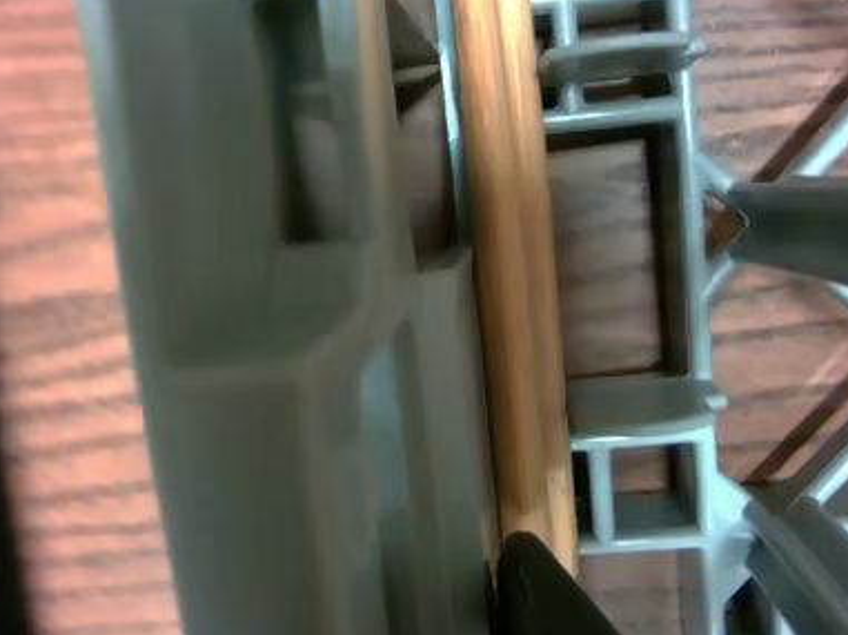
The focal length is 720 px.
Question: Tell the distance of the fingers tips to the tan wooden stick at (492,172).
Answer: 0.055 meters, roughly.

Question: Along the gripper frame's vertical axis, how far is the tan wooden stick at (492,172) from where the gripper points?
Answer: Shift 0.046 meters up.

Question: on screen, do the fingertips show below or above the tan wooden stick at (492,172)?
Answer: The fingertips appear below the tan wooden stick at (492,172) in the 2D image.

